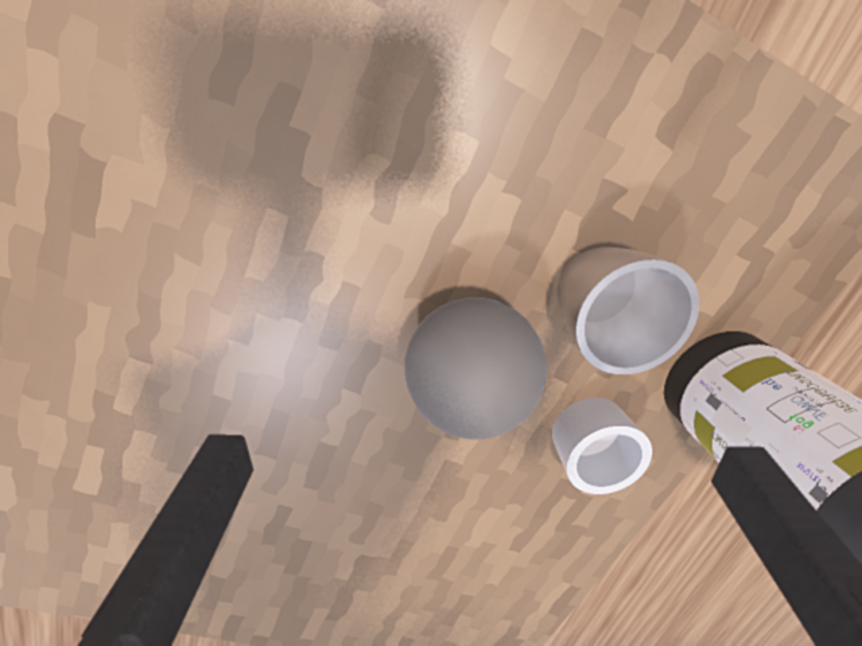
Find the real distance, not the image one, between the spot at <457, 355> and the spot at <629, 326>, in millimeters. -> 89 mm.
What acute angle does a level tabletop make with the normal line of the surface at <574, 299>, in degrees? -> 4°.
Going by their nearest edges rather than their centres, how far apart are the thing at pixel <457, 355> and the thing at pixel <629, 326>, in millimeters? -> 12 mm.
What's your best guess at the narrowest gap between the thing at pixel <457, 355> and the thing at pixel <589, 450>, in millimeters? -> 41 mm.
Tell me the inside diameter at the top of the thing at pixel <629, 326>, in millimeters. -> 41 mm.
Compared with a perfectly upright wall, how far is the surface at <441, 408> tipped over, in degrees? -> 53°.
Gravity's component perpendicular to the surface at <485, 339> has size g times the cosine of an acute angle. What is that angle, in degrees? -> 50°.
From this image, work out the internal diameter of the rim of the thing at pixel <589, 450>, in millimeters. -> 33 mm.
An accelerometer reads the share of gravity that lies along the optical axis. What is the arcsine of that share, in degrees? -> 64°.
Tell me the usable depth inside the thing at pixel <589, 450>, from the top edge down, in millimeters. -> 22 mm.
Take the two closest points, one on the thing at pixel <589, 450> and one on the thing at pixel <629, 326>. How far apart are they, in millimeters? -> 37 mm.
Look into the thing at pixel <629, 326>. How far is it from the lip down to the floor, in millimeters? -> 33 mm.
